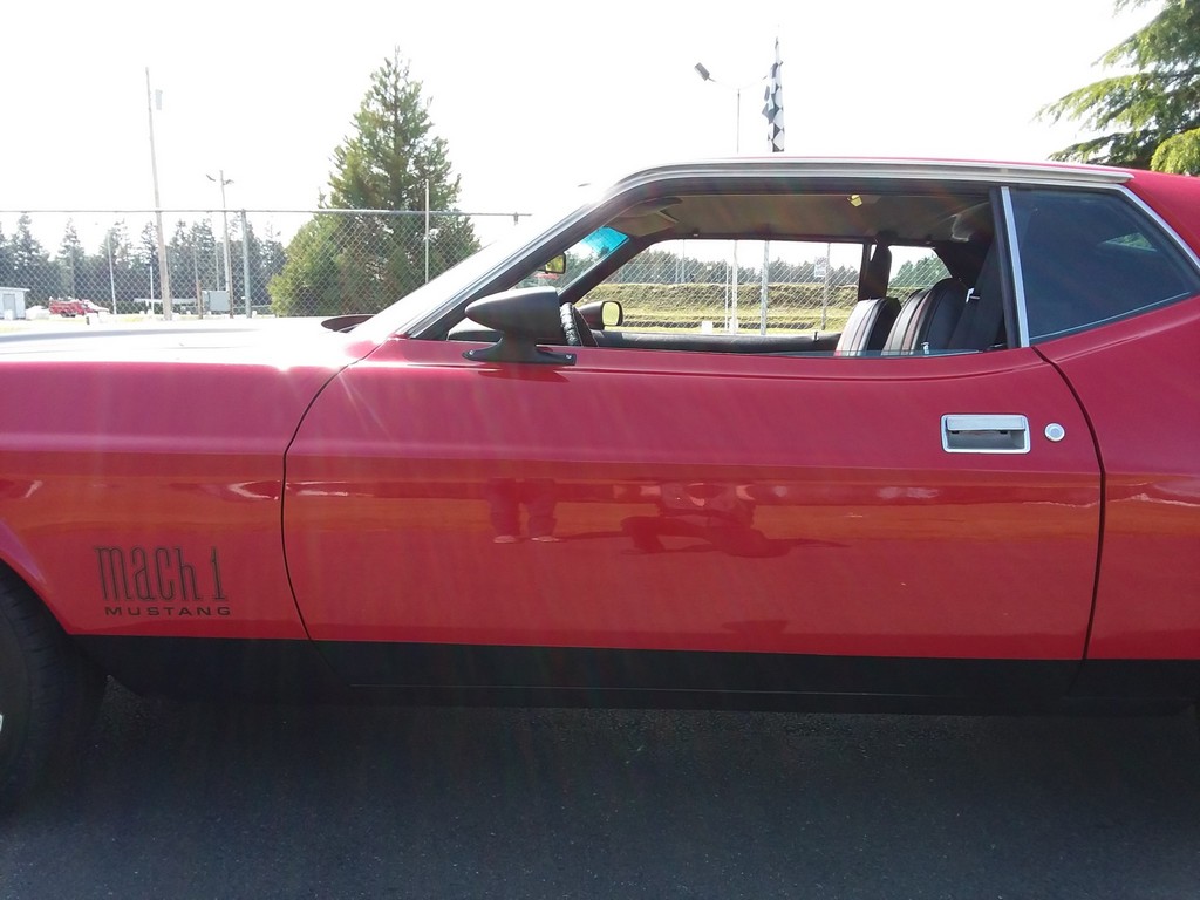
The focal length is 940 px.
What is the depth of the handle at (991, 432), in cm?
152.8
